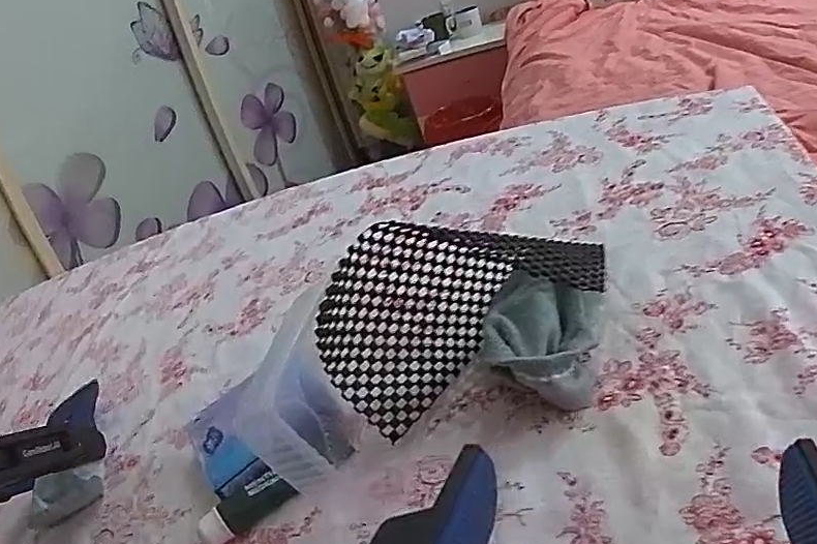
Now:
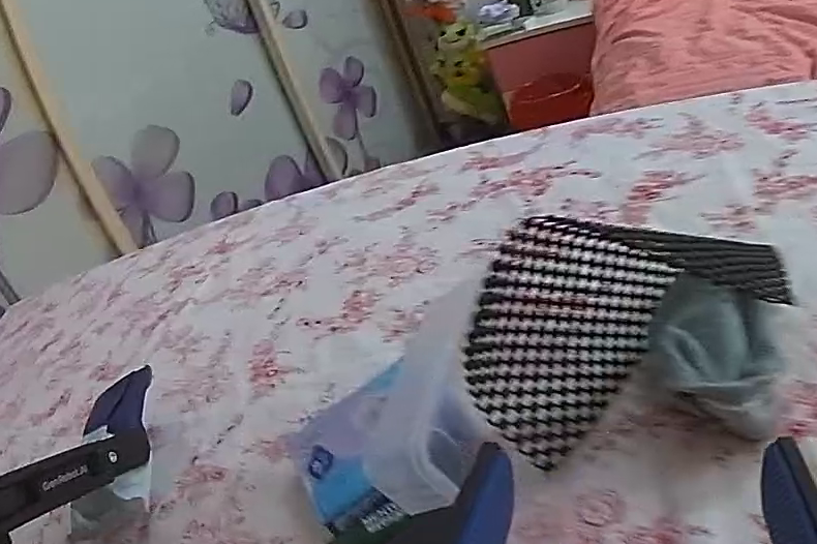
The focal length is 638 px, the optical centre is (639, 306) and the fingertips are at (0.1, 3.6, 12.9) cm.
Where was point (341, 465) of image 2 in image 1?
[229, 442]
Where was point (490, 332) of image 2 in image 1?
[341, 320]
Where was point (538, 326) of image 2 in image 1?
[385, 316]
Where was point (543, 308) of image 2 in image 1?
[389, 301]
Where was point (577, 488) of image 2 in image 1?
[418, 454]
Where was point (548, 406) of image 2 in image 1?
[394, 385]
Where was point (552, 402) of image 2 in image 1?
[398, 381]
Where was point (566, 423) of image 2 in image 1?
[410, 399]
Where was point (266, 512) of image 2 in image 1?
[171, 489]
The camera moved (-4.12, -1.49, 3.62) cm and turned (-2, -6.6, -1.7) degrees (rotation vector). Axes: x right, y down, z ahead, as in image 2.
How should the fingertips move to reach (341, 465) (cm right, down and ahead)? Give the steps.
Match in image 1: (229, 442)
Lens distortion: too large to triangulate
Estimated depth ≈ 22.2 cm
Right of the camera ≈ -11.5 cm
Down from the camera ≈ 6.2 cm
Offset = (right, down, depth) − fingertips = (-11.5, 6.2, 22.2) − (0.1, 3.6, 12.9) = (-11.6, 2.6, 9.3) cm
Would the fingertips close on that exact spot? no
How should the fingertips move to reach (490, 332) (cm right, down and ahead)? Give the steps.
Match in image 1: (341, 320)
Lens distortion: too large to triangulate
Estimated depth ≈ 20.1 cm
Right of the camera = (x − centre x) × depth / focal length = (490 − 639) × 20.1 / 638 = -4.7 cm
Down from the camera = (y − centre y) × depth / focal length = (332 − 306) × 20.1 / 638 = 0.8 cm
Offset = (right, down, depth) − fingertips = (-4.7, 0.8, 20.1) − (0.1, 3.6, 12.9) = (-4.8, -2.8, 7.2) cm
Would the fingertips close on that exact spot? no
